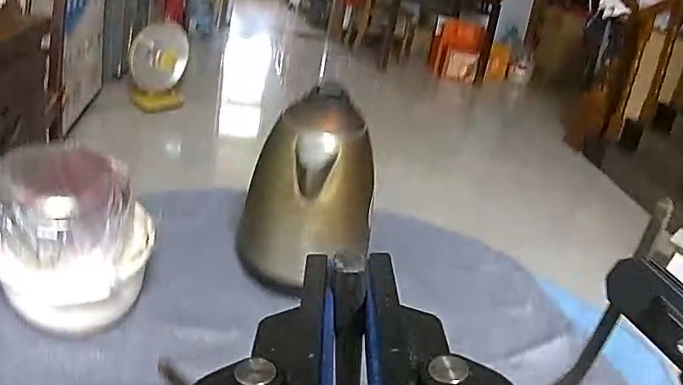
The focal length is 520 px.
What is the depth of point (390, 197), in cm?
235.0
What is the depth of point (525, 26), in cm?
477.6
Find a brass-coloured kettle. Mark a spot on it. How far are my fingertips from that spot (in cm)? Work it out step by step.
Where the fingertips would meet: at (341, 269), depth ≈ 13.1 cm
Brass-coloured kettle: at (309, 201), depth ≈ 54.5 cm
Ahead = object depth − fingertip depth = 54.5 − 13.1 = 41.4 cm
Right of the fingertips ≈ -3.5 cm
Down from the fingertips ≈ 3.8 cm
Distance = √(ahead² + right² + down²) = √(41.4² + (-3.5)² + 3.8²) = 41.7 cm
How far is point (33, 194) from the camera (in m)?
0.42
